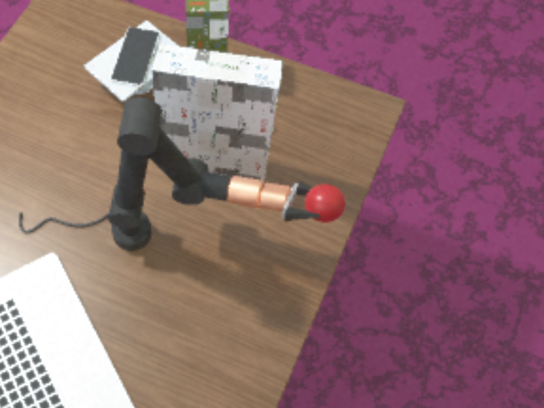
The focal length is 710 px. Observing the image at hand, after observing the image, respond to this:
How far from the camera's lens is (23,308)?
3.866 ft

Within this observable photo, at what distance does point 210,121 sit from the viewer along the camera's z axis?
3.905ft

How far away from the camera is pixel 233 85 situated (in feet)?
3.601

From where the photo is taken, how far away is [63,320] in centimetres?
117.6

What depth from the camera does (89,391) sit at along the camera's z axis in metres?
1.125

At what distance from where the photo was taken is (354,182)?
4.499 feet

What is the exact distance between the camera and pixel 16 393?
1.109 m

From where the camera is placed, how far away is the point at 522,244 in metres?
2.185
